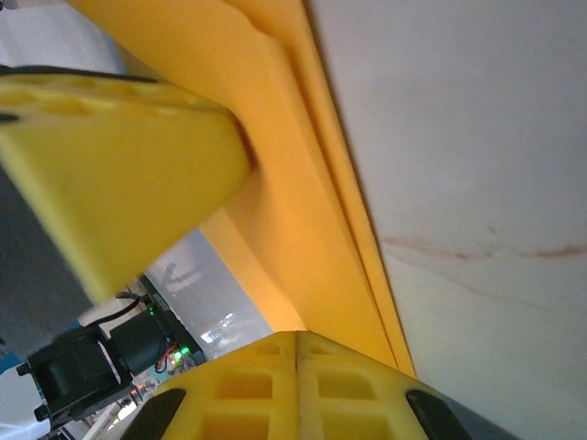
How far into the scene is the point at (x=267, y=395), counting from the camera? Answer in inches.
The camera is 2.8 inches from the point at (x=267, y=395).

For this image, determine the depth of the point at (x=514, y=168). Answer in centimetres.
I'd estimate 3.5 centimetres.

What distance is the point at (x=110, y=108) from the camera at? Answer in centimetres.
Maybe 6.4 centimetres.

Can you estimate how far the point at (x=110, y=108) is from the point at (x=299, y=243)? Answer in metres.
My estimate is 0.043 metres.

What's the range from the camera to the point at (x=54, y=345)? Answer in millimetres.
368 millimetres from the camera.

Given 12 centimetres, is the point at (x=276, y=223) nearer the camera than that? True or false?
true

